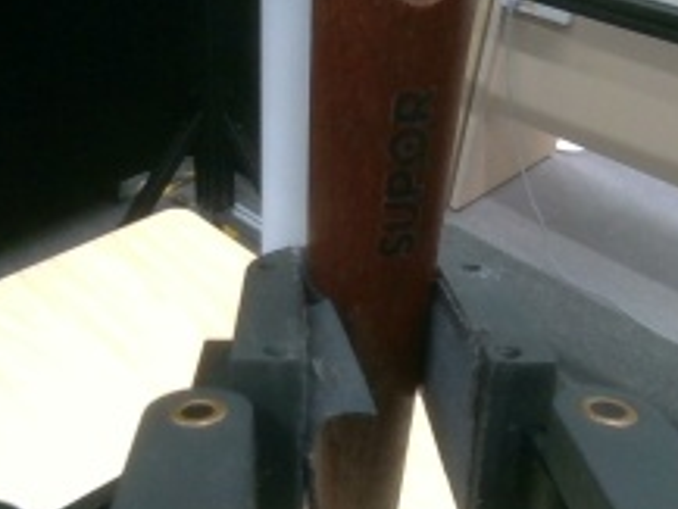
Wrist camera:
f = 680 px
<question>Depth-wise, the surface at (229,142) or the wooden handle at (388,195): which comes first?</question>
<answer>Closer: the wooden handle at (388,195)</answer>
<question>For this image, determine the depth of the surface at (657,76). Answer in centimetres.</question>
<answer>About 153.3cm from the camera.</answer>
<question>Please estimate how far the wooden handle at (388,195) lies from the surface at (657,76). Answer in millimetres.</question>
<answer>Best guess: 1653mm.</answer>
